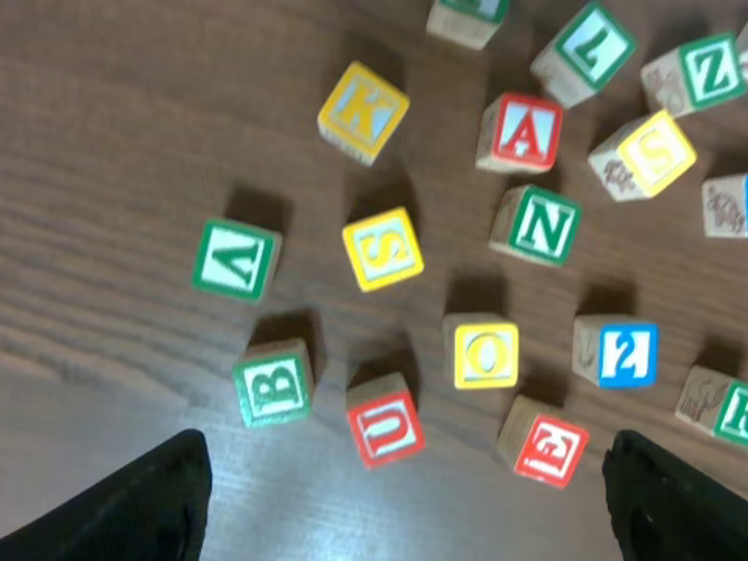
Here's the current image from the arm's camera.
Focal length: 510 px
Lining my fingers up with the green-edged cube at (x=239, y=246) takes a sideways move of 7.0 centimeters to the left.
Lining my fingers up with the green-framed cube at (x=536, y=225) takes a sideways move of 6.1 centimeters to the right.
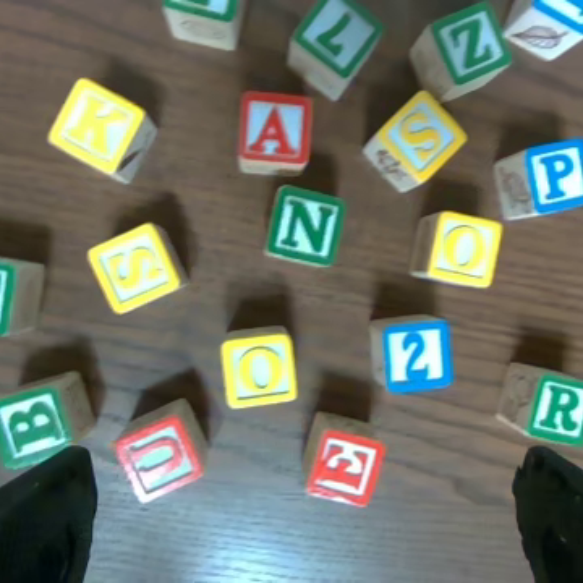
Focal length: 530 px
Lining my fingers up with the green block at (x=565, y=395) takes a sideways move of 12.2 centimeters to the right.
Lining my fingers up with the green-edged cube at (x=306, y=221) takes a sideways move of 0.3 centimeters to the right.
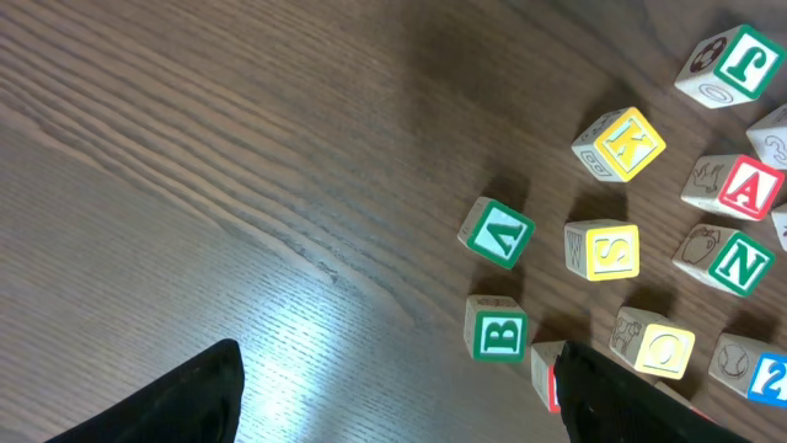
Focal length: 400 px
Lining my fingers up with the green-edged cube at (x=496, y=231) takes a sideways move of 5.6 centimeters to the right.
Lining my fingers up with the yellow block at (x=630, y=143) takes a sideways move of 12.8 centimeters to the right.
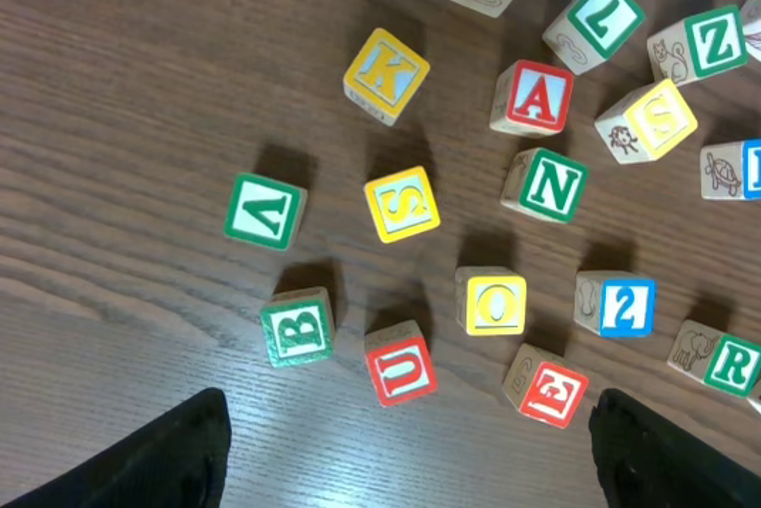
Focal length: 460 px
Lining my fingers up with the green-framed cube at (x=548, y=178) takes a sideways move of 6.9 centimeters to the right.
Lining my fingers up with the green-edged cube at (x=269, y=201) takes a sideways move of 6.3 centimeters to the left.
